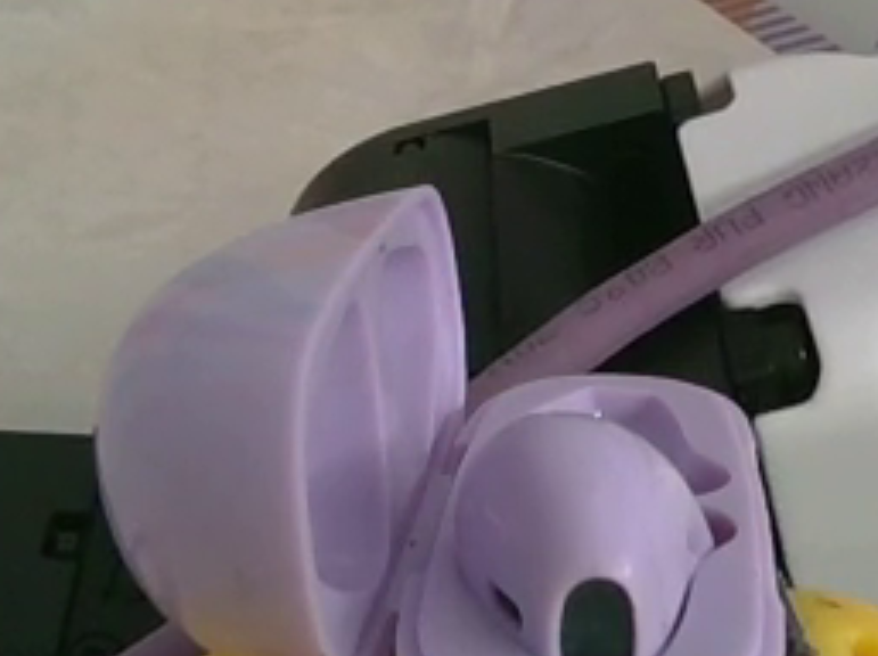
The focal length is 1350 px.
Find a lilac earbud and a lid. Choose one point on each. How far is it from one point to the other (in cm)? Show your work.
Lilac earbud: pixel (579, 524), depth ≈ 6.4 cm
Lid: pixel (281, 391), depth ≈ 6.2 cm
Difference in the image plane ≈ 1.5 cm
Depth difference = 6.4 - 6.2 = 0.2 cm
Total distance = √(difference in the image plane² + depth difference²) = √(1.5² + 0.2²) = 1.5 cm
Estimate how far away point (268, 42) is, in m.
0.68
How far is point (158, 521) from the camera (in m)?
0.06
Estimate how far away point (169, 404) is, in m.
0.06
